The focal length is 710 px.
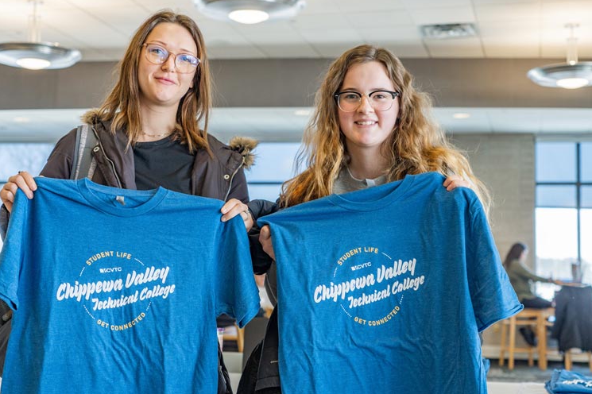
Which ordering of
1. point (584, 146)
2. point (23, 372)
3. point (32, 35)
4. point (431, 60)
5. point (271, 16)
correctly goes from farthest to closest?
1. point (584, 146)
2. point (431, 60)
3. point (32, 35)
4. point (271, 16)
5. point (23, 372)

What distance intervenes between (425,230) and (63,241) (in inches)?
38.6

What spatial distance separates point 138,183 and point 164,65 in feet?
1.19

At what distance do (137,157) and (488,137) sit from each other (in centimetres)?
852

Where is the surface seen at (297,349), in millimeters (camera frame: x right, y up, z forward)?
(4, -405, 1879)

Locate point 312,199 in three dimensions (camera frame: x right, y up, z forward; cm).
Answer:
(5, -1, 211)

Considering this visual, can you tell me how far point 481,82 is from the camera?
806 centimetres

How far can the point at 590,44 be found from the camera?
734 centimetres

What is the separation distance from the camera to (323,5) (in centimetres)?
626

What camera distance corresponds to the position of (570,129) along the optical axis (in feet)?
31.5

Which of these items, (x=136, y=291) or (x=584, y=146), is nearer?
(x=136, y=291)

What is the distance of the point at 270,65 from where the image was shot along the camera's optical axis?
8413 millimetres

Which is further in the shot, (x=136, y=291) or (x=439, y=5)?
(x=439, y=5)

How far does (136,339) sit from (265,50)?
6456 mm

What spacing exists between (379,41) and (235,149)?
550 centimetres

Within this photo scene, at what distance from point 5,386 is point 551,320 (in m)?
8.10

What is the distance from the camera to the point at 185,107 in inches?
89.3

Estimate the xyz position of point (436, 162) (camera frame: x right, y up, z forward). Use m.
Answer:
(0.42, 0.10, 2.10)

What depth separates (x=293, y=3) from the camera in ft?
16.7

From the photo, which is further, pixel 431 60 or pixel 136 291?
pixel 431 60

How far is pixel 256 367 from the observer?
200 cm

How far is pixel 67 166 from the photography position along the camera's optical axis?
209cm

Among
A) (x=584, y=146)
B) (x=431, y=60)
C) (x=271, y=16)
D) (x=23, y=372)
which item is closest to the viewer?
(x=23, y=372)
